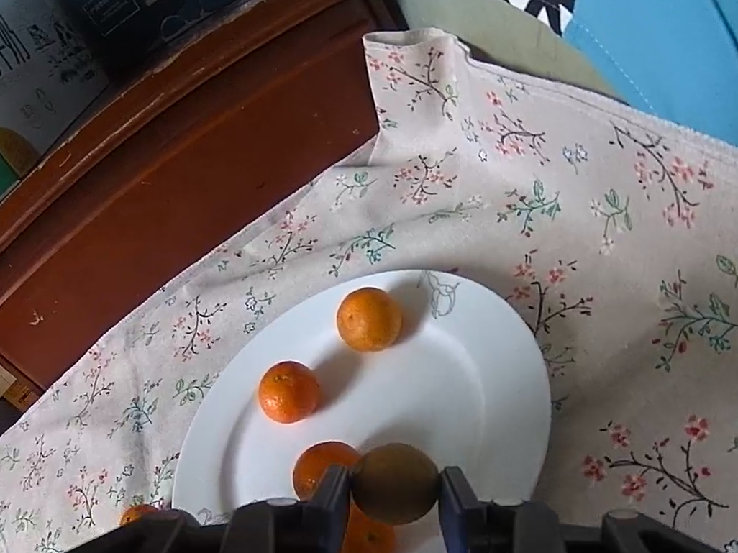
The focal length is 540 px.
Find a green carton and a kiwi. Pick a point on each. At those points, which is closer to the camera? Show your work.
Green carton: pixel (3, 75), depth ≈ 31.7 cm
Kiwi: pixel (395, 477), depth ≈ 13.2 cm
Depths: 13.2 < 31.7
Closer: kiwi
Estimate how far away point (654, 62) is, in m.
0.157
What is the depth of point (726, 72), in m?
0.134
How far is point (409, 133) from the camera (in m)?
0.390
